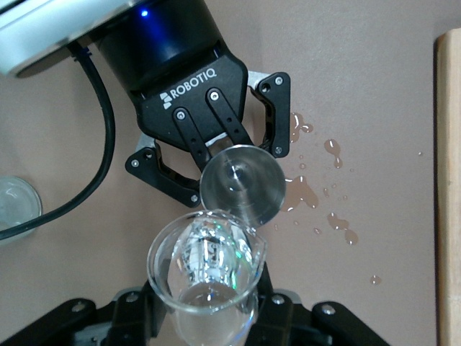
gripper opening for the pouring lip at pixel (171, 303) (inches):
2.3
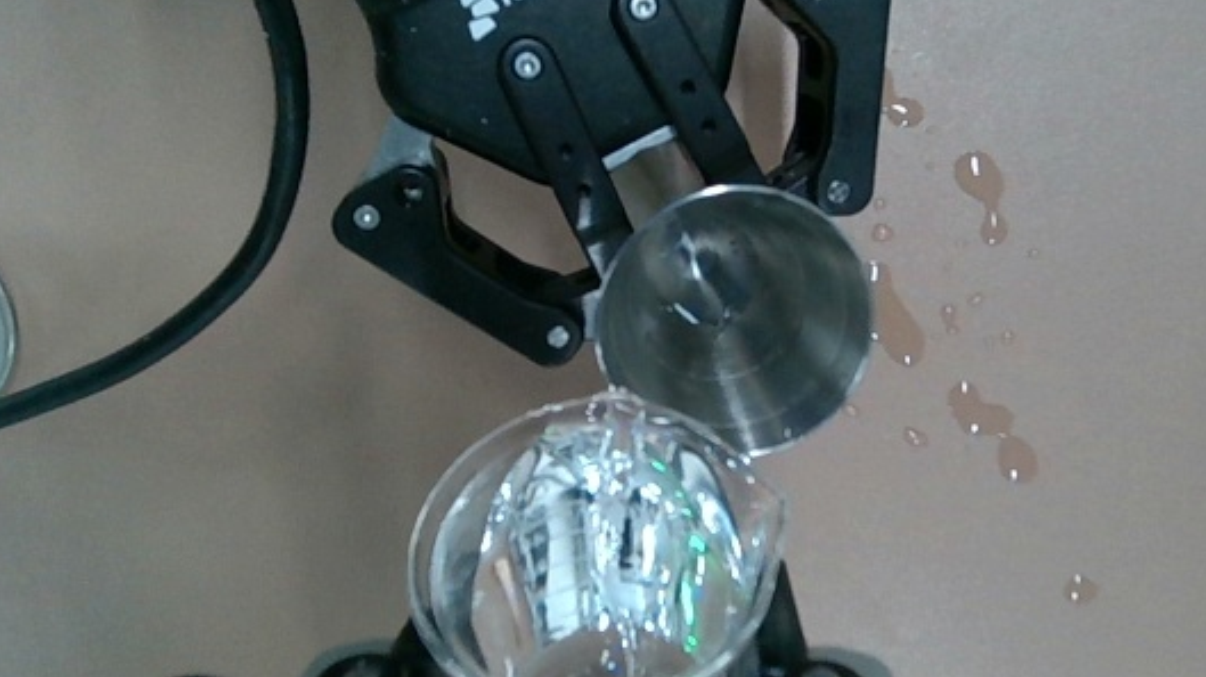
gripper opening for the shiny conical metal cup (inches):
1.7
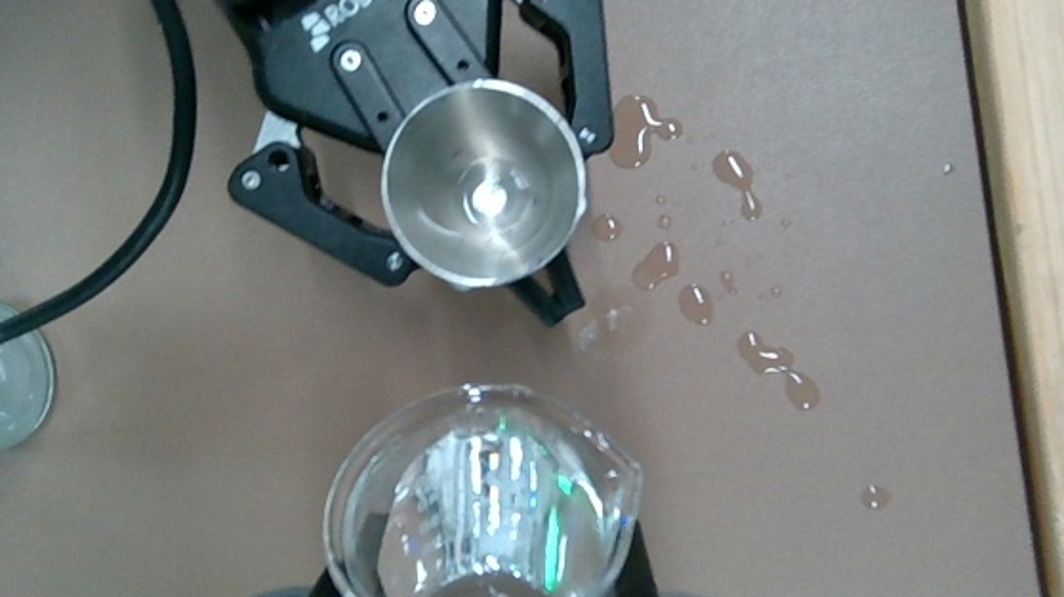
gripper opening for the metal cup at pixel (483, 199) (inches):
1.7
